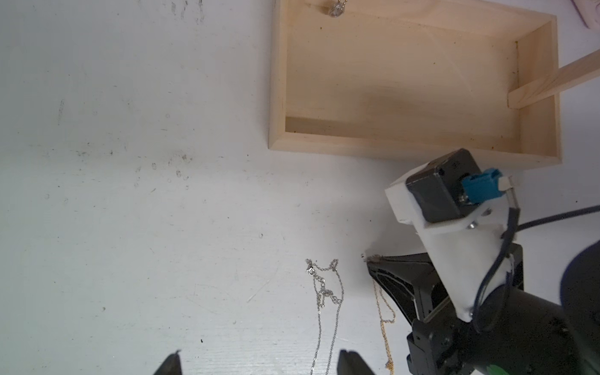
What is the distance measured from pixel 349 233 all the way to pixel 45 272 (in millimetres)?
270

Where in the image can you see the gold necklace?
[388, 363]

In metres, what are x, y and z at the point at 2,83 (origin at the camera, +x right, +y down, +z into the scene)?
(-0.246, -0.081, 0.214)

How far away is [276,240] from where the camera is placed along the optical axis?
0.885 feet

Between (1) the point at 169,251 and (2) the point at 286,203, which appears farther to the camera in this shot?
(2) the point at 286,203

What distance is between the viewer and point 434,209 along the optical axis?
184mm

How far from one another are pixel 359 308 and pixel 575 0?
1.470 feet

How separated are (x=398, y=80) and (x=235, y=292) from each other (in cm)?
26.3

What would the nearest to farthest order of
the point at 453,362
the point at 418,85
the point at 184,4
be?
the point at 453,362 < the point at 184,4 < the point at 418,85

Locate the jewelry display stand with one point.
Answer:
(393, 144)

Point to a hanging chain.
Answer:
(337,9)

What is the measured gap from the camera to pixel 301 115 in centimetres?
28.8

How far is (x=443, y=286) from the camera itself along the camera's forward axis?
21.3 cm

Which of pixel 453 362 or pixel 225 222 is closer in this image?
pixel 453 362

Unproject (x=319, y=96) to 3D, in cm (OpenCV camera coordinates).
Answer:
(1.7, -8.4, 29.7)

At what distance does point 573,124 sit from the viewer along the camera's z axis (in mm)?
398

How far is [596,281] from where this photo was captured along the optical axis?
0.121 metres

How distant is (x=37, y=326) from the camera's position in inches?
7.95

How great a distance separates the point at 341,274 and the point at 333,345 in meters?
0.064

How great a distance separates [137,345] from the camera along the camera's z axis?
0.223m
